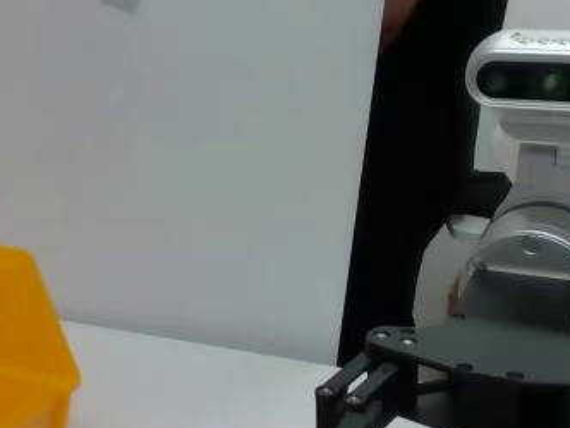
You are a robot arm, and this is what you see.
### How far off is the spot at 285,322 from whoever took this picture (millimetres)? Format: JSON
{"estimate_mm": 834}

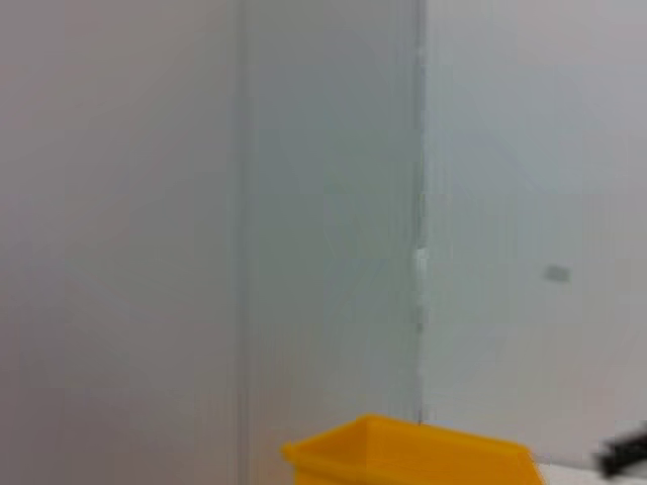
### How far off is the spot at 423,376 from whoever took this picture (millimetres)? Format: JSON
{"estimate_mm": 961}

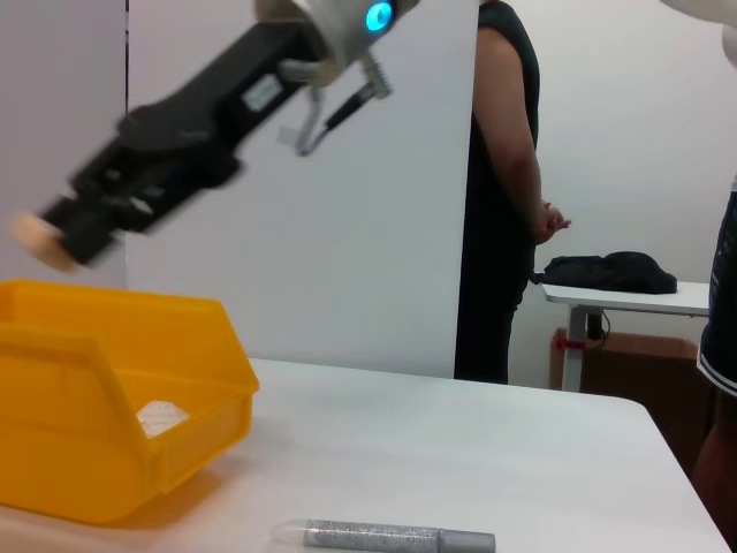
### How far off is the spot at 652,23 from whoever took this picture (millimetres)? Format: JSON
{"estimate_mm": 2407}

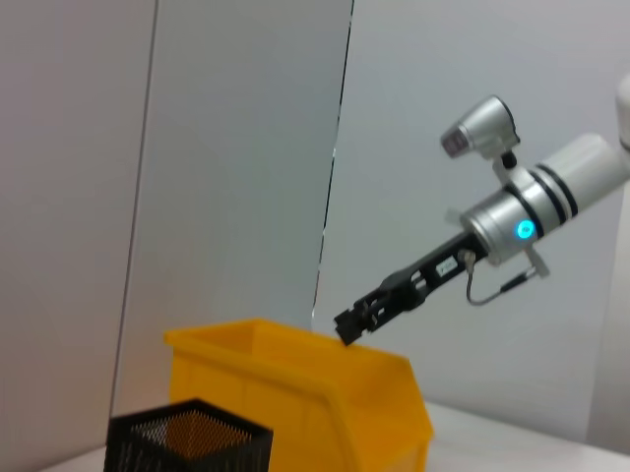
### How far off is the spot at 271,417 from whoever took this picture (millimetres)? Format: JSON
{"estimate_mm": 481}

